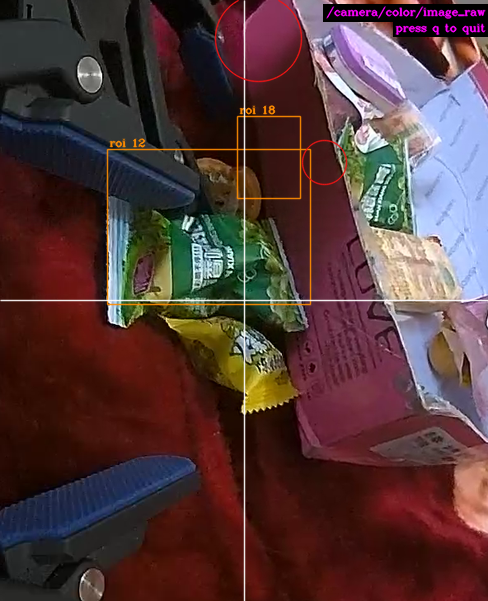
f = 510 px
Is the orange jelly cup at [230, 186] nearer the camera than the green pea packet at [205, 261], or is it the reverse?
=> The green pea packet
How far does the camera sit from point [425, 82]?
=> Roughly 353 mm
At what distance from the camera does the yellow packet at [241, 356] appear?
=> Roughly 163 mm
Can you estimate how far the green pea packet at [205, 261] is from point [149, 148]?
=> Roughly 67 mm
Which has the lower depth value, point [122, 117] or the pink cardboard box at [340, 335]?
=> Point [122, 117]
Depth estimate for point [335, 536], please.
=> Roughly 158 mm
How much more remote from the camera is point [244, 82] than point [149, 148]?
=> Roughly 167 mm
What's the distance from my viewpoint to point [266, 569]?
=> Roughly 131 mm
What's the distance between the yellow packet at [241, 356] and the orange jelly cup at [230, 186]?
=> Roughly 76 mm
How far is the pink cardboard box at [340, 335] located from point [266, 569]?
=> Roughly 79 mm
